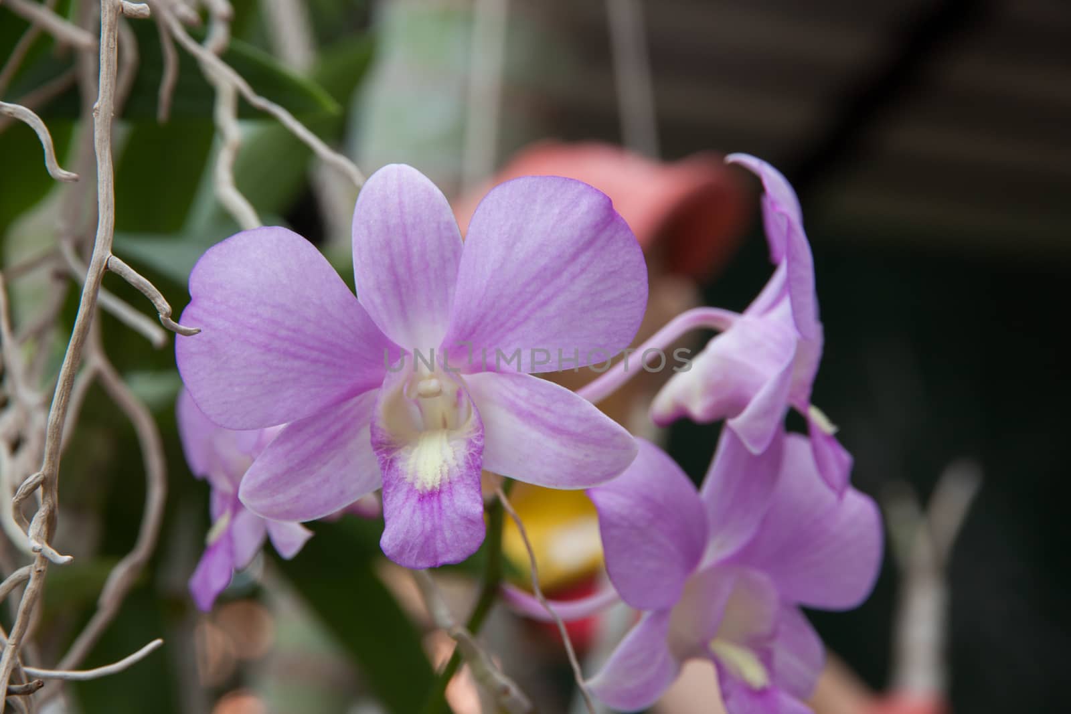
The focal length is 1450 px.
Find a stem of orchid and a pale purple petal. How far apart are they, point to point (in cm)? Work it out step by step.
Stem of orchid: pixel (658, 346), depth: about 23.5 cm
Pale purple petal: pixel (273, 333), depth: about 20.6 cm
Gap in the image plane: about 5.7 cm
Depth gap = 23.5 - 20.6 = 2.9 cm
Total distance = sqrt(gap in the image plane^2 + depth gap^2) = sqrt(5.7^2 + 2.9^2) = 6.4 cm
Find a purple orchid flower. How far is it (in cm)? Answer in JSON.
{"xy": [449, 342], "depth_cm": 21.5}
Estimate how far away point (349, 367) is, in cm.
21.4
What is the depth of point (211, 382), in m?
0.201
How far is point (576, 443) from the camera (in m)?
0.209
